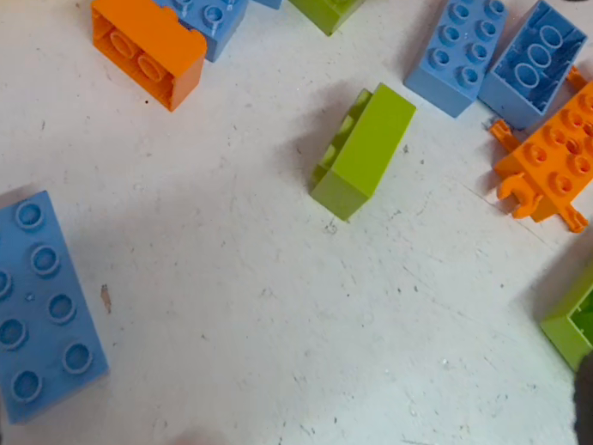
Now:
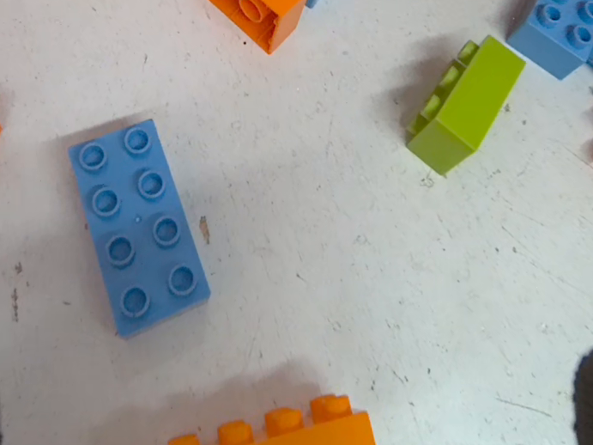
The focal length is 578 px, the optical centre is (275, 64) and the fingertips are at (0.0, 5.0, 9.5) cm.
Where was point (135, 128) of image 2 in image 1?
[27, 202]
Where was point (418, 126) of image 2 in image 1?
[318, 175]
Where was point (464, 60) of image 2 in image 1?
[359, 108]
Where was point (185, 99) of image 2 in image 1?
[85, 164]
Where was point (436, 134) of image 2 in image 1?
[333, 182]
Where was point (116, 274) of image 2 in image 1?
[7, 358]
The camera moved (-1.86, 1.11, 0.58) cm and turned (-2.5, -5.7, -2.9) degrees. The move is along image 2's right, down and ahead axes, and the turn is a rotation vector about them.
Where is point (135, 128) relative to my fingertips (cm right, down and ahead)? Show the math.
Same point in image 1: (27, 202)
Lens distortion: small
Without the rotation = (27, 202) rotated by (2.5, 5.7, 2.9) degrees = (89, 160)
Parallax in x = 89 - 135 = -46 px
Pixels from centre = 89 - 275 = -186 px
Depth = (focal length * move right - pixels from centre * move ahead) / parallax = (578 * (-1.86) - (-186) * 0.58) / (-46) = (-1075.08 - (-107.88)) / (-46) = -967.2 / (-46) = 21.0 cm
Right of the camera = (x - centre x) * depth / focal length = (135 - 275) * 21.0 / 578 = -5.1 cm
Down from the camera = (y - centre y) * depth / focal length = (128 - 64) * 21.0 / 578 = 2.3 cm
From the fingertips = (right, down, depth) - fingertips = (-5.1, 2.3, 21.0) - (0.0, 5.0, 9.5) = (-5.1, -2.7, 11.5) cm
Between the fingers? no
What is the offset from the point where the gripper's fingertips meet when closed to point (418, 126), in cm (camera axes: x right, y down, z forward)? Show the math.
Same point in image 1: (318, 175)
Lens distortion: small
Without the rotation = (318, 175) rotated by (2.5, 5.7, 2.9) degrees = (371, 154)
Parallax in x = 371 - 418 = -47 px
Pixels from centre = 371 - 275 = 96 px
Depth = (focal length * move right - pixels from centre * move ahead) / parallax = (578 * (-1.86) - 96 * 0.58) / (-47) = (-1075.08 - 55.68) / (-47) = -1130.76 / (-47) = 24.1 cm
Right of the camera ≈ 6.0 cm
Down from the camera ≈ 2.4 cm
From the fingertips = (right, down, depth) - fingertips = (6.0, 2.4, 24.1) - (0.0, 5.0, 9.5) = (6.0, -2.6, 14.6) cm
Between the fingers? no
